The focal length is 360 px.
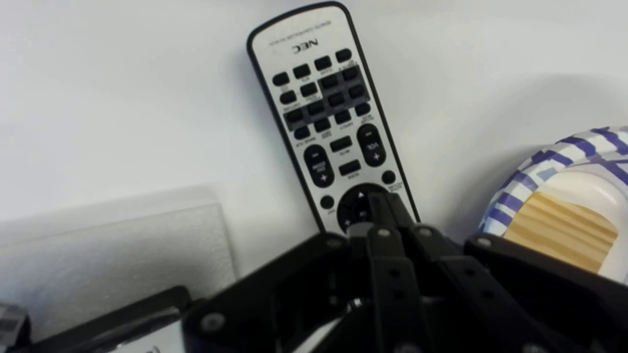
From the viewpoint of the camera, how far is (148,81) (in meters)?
0.179

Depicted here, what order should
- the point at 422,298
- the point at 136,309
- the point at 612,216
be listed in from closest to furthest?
the point at 422,298, the point at 136,309, the point at 612,216

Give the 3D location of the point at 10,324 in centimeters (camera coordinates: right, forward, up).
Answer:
(-13.3, 15.7, -6.4)

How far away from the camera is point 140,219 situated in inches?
7.33

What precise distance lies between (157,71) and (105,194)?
68 millimetres

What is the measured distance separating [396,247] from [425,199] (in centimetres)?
9.9

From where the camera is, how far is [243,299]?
0.092 meters

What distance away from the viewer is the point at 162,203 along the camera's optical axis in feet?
0.617

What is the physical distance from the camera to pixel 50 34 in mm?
170

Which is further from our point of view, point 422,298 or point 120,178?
point 120,178

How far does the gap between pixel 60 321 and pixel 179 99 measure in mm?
128

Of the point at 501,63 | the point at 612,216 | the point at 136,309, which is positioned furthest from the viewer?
the point at 612,216

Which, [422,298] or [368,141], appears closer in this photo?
[422,298]

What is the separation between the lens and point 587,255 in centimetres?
22.3

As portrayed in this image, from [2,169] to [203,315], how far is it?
15.9cm

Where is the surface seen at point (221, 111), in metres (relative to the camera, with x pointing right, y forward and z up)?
(-0.049, 0.186, 0.034)

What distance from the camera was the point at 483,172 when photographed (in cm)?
21.1

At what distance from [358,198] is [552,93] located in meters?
0.131

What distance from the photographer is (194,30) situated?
0.583 feet

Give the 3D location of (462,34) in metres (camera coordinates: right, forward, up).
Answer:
(0.079, 0.195, 0.078)

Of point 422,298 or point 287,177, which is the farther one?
point 287,177

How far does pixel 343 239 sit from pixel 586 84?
0.614 ft

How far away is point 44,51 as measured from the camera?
0.561 feet
